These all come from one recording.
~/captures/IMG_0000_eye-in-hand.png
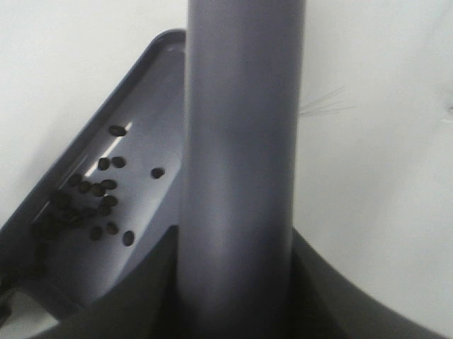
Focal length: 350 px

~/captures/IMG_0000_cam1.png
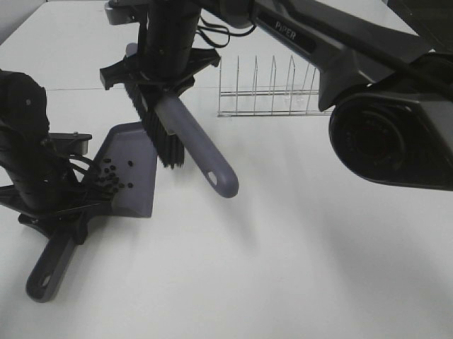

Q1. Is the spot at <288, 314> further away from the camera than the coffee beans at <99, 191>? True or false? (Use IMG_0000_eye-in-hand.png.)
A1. False

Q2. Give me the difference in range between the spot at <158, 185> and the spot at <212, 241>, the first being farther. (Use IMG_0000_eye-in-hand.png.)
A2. 175 millimeters

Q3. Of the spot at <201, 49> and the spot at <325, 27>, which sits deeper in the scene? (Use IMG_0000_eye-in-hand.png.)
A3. The spot at <325, 27>

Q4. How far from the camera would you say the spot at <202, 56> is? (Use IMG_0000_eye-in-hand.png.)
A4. 100 millimeters

